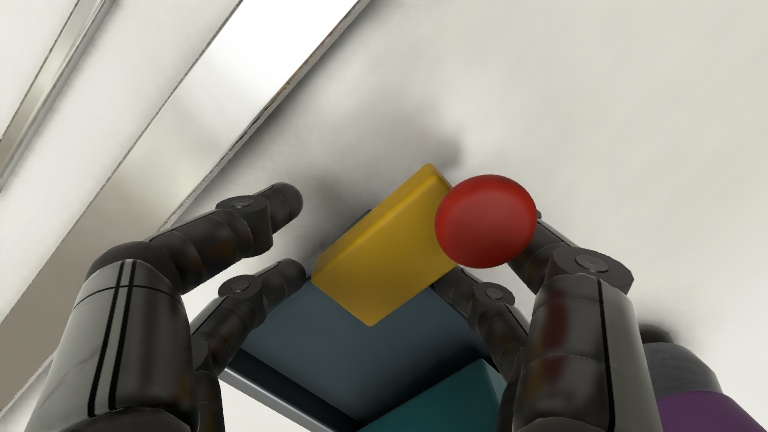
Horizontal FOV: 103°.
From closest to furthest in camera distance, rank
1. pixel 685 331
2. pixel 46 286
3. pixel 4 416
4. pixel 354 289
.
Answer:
pixel 354 289 → pixel 46 286 → pixel 685 331 → pixel 4 416

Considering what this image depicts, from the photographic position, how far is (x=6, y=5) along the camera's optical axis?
4.89 inches

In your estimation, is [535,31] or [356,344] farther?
[356,344]

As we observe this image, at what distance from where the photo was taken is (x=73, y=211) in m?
0.163

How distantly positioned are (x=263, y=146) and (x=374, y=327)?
0.104 meters

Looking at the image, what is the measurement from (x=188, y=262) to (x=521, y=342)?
101 mm

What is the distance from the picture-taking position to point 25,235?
0.555ft

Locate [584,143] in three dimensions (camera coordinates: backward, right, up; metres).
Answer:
(-0.152, 0.098, 0.036)

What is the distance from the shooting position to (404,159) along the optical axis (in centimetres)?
15.4

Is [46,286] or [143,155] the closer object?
[143,155]

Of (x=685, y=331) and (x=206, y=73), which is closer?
(x=206, y=73)

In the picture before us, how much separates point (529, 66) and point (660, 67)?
5.9 centimetres

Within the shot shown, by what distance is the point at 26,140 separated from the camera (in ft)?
0.474

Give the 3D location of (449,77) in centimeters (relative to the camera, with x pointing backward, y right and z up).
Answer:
(-13.8, 2.9, 6.2)

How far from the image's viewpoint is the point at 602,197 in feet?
0.538

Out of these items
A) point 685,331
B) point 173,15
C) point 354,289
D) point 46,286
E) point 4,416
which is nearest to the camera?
point 354,289

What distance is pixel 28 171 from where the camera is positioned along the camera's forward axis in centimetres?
15.4

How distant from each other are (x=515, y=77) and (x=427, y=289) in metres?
0.103

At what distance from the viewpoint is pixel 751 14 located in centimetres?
12.9

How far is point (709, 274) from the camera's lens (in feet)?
0.613

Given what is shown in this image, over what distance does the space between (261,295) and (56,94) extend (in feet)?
0.428

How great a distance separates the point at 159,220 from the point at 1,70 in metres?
0.090

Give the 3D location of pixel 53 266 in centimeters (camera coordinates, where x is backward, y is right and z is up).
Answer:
(-15.4, -16.5, -2.5)
